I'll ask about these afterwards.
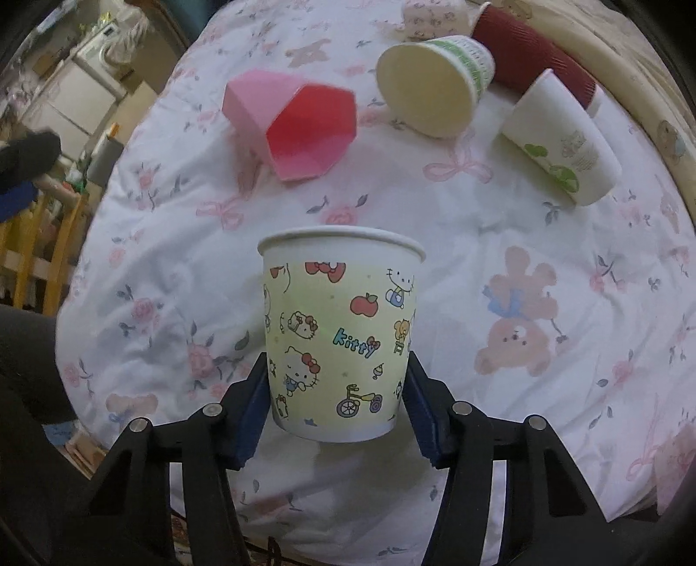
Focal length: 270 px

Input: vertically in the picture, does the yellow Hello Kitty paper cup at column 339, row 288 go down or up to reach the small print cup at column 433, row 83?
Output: up
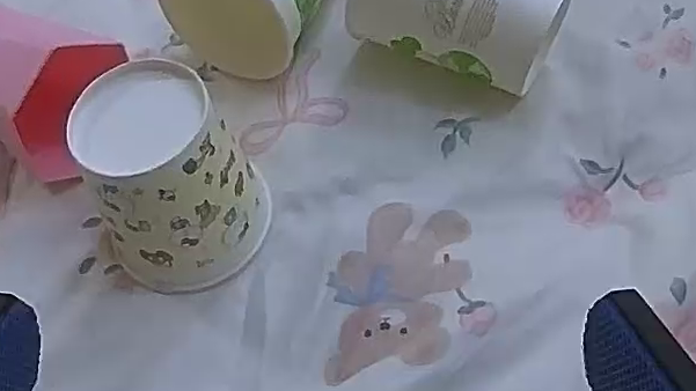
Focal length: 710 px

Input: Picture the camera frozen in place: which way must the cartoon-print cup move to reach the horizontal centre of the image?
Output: right
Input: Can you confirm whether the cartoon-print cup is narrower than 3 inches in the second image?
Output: yep
